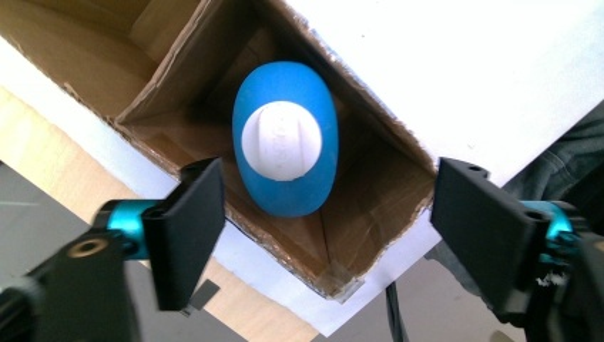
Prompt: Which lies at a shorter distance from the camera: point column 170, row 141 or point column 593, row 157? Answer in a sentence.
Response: I'd say point column 170, row 141.

